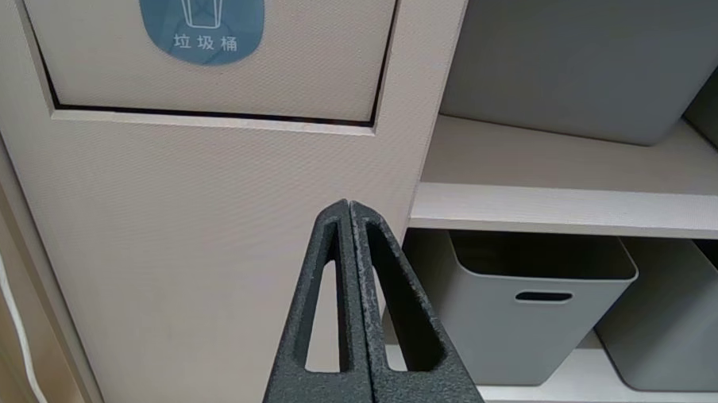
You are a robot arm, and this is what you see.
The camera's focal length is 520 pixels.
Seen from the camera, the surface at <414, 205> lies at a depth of 24 inches.
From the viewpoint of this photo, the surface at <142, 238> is 22 inches away.
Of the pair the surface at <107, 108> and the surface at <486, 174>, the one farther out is the surface at <486, 174>.
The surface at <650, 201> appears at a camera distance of 27 inches.
